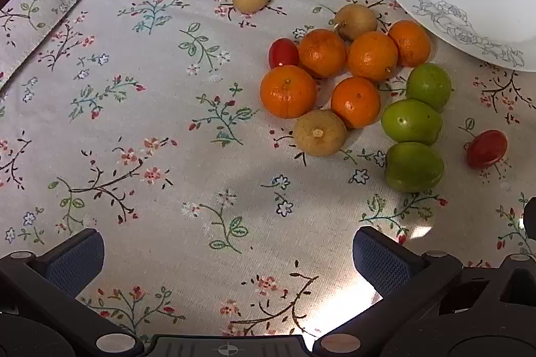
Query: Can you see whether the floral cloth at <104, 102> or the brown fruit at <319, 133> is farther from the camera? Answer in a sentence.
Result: Comparing how far the floral cloth at <104, 102> and the brown fruit at <319, 133> are from the camera, the farther is the floral cloth.
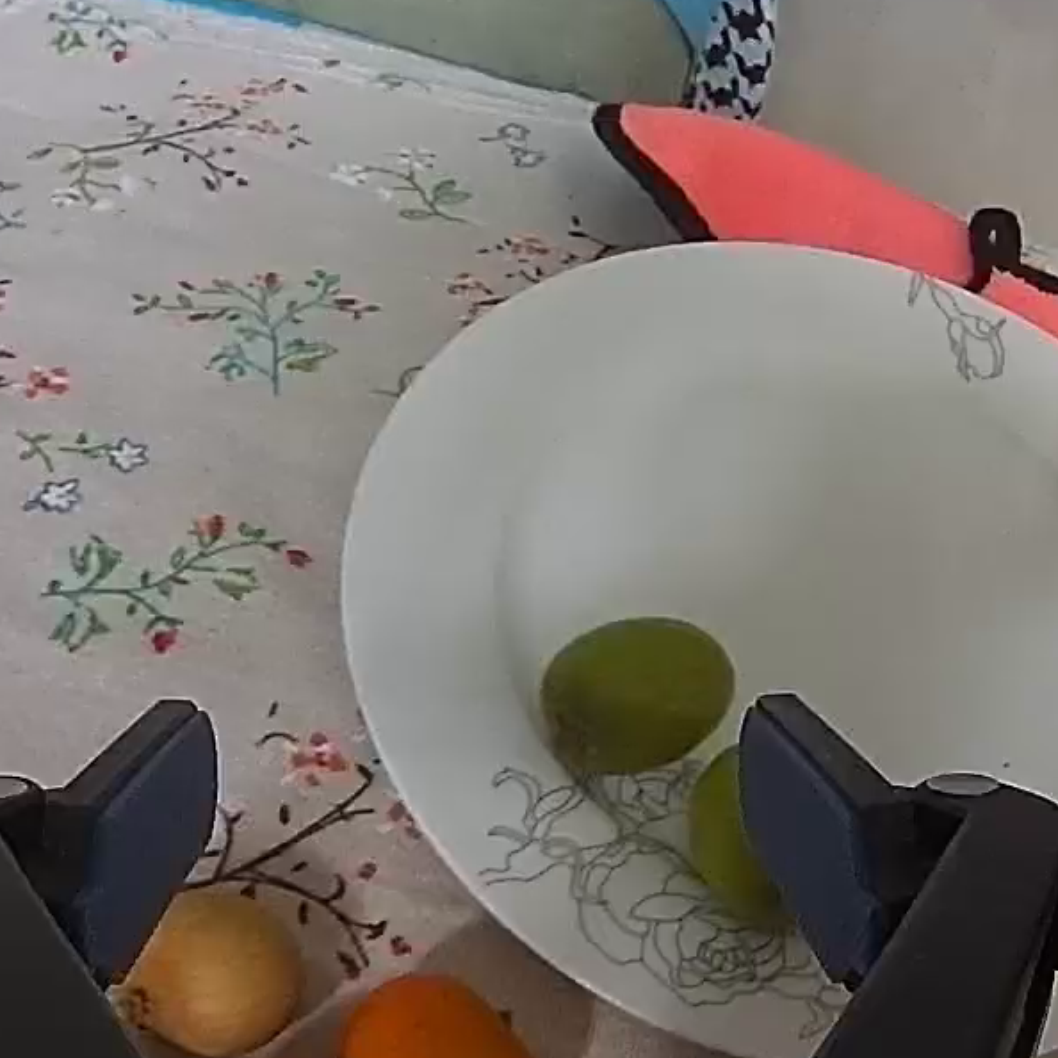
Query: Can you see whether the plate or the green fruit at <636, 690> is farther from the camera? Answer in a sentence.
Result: Comparing how far the plate and the green fruit at <636, 690> are from the camera, the farther is the plate.
